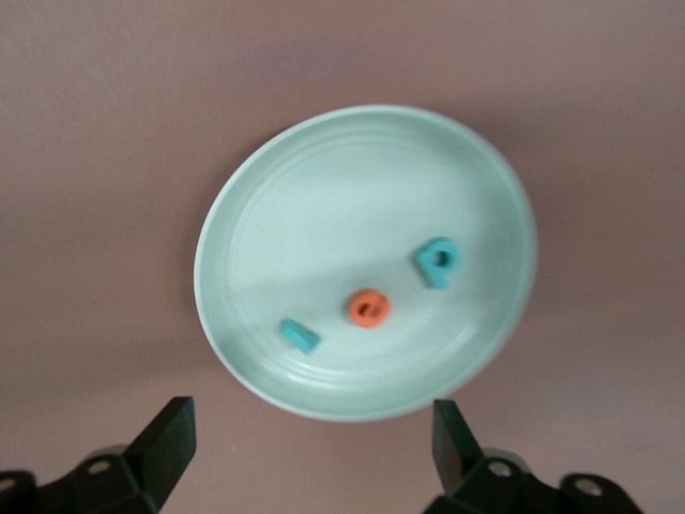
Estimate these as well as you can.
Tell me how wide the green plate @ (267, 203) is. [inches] Something like 7.8 inches.
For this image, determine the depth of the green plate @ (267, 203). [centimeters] Close to 23.5 centimeters.
